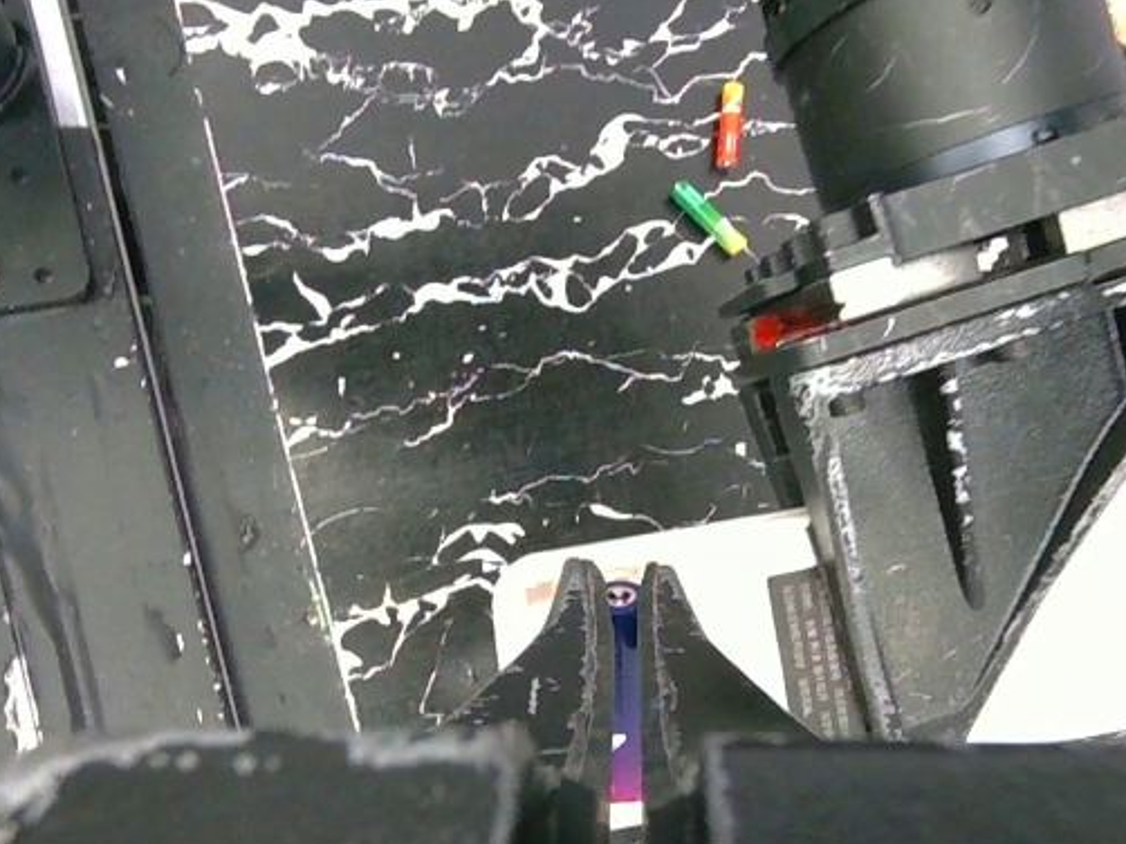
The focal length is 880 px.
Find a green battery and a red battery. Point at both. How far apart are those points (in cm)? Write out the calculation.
Green battery: at (718, 227), depth ≈ 42.3 cm
Red battery: at (730, 120), depth ≈ 43.4 cm
Offset across the image ≈ 5.7 cm
Depth offset = 43.4 − 42.3 = 1.1 cm
Total distance = √(offset across the image² + depth offset²) = √(5.7² + 1.1²) = 5.8 cm
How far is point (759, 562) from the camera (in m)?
0.162
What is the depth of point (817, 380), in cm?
13.5
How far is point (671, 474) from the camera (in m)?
0.404
